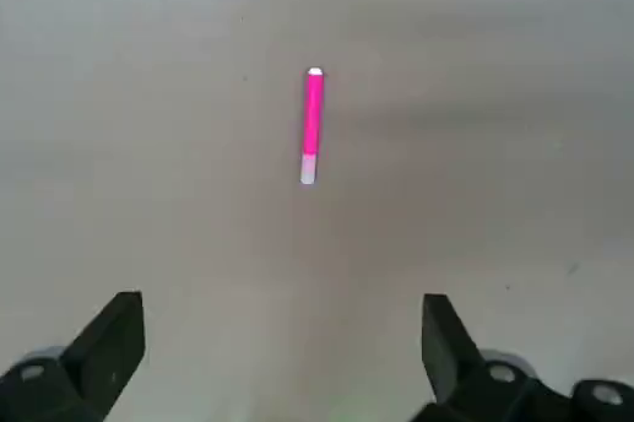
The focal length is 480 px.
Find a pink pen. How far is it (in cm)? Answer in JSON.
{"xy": [312, 124], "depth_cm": 53.2}
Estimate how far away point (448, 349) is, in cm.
10.9
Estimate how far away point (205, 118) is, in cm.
53.6
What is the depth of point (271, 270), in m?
0.598
